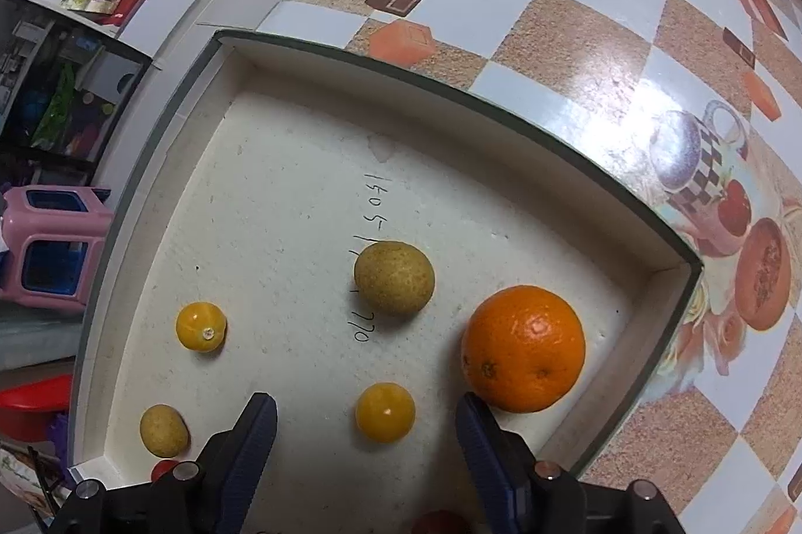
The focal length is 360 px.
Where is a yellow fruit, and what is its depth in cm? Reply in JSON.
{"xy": [385, 412], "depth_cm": 11.7}
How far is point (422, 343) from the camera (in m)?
0.130
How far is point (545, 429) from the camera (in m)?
0.118
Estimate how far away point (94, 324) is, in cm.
15.6
